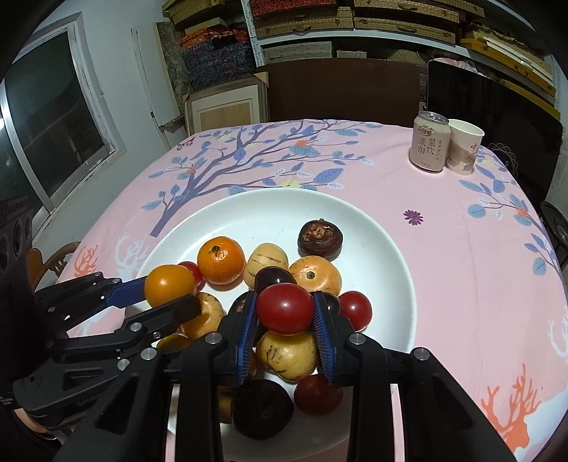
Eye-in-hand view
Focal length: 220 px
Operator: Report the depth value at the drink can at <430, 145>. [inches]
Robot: 10.2 in
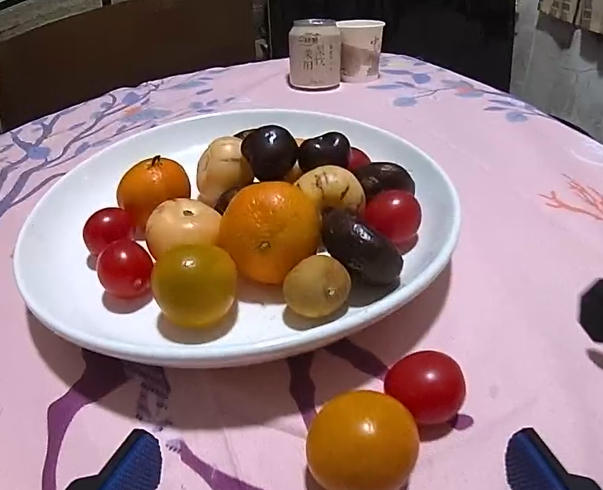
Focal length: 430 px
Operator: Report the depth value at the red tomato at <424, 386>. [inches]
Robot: 5.5 in
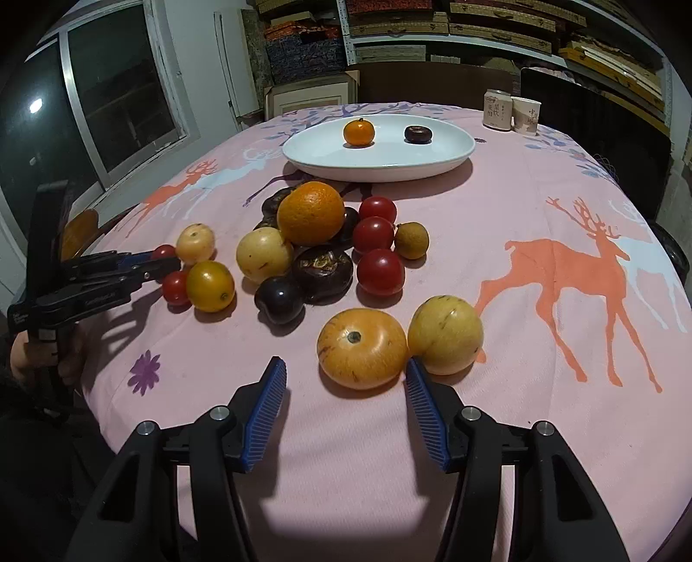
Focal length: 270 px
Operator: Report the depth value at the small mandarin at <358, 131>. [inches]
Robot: 12.8 in
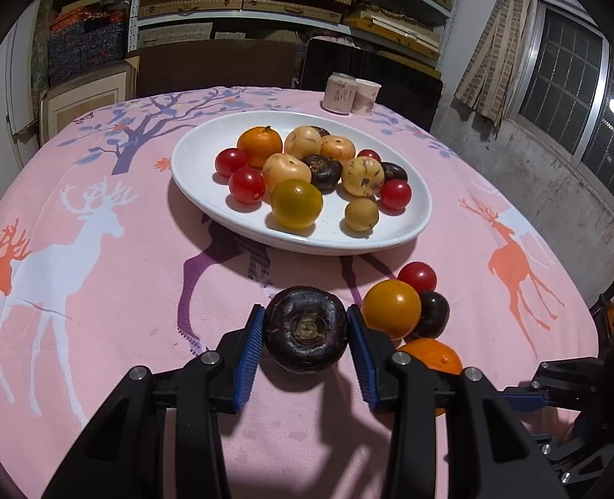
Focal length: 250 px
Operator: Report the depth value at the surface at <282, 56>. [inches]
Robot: 39.2 in
